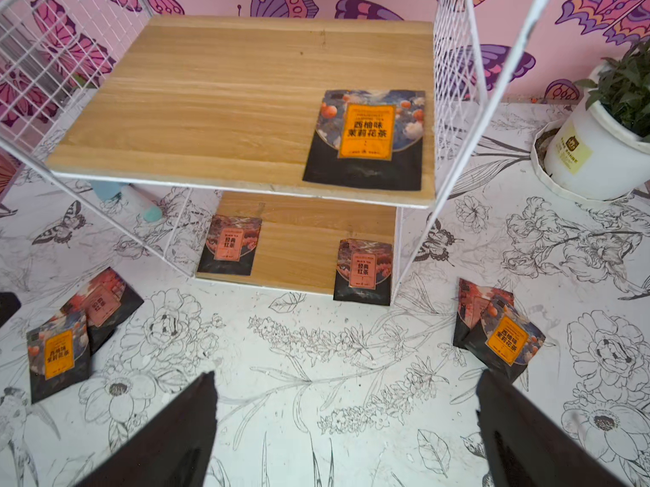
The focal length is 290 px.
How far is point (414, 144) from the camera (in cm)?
20.3
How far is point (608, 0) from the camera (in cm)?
45.4
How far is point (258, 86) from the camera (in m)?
0.243
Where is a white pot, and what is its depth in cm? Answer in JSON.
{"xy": [599, 160], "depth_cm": 40.1}
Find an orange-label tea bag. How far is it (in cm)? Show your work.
Pixel: (231, 239)
Endpoints: (226, 260), (232, 228)
Apparent size = √((232 - 226)² + (260 - 228)²) = 33 px
Real size ≈ 4.7 cm
Distance = focal length · real size / apparent size = 290 · 4.7 / 33 = 41.3 cm
